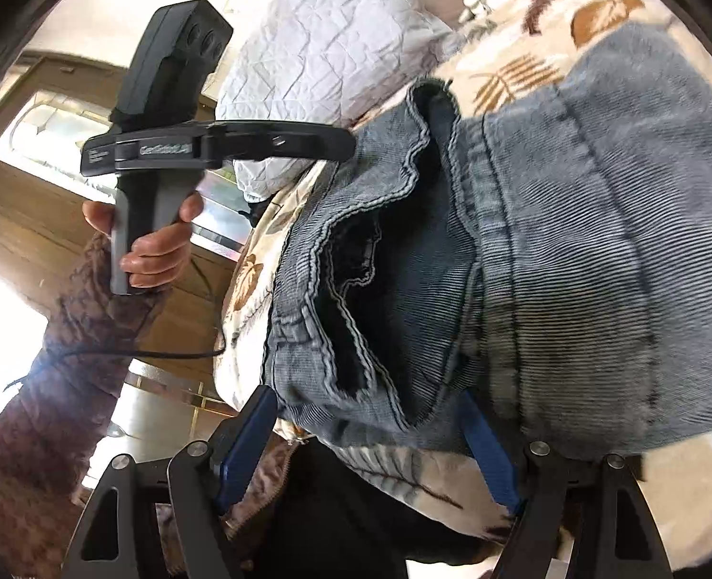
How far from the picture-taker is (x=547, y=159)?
97mm

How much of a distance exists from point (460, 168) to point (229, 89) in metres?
0.686

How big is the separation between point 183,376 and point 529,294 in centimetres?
98.0

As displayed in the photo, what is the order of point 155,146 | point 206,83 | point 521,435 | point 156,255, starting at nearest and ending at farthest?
1. point 521,435
2. point 155,146
3. point 156,255
4. point 206,83

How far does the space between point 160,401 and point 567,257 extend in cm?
102.5

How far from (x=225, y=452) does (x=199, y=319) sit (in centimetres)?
89.8

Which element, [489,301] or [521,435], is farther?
[489,301]

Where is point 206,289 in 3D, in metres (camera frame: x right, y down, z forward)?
(-0.488, -0.008, 0.868)

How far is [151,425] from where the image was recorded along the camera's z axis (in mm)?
693

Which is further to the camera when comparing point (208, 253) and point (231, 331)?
point (208, 253)

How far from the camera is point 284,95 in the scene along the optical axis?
464 mm

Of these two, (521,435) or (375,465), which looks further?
(375,465)

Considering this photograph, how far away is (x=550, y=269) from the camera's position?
0.092 m

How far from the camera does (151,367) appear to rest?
73.2 centimetres

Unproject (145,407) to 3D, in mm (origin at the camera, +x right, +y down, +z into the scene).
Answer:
(-674, 357, 695)

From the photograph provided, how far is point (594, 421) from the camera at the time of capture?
2.53 inches

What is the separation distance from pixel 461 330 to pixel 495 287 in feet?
0.075

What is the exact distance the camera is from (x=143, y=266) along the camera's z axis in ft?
0.558

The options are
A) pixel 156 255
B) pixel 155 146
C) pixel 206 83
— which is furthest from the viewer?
pixel 206 83

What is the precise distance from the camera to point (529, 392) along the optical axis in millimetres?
88

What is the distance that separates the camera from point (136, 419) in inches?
26.17

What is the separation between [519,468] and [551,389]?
0.117 ft

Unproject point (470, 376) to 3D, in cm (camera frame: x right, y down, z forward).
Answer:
(4.8, 3.6, 11.1)
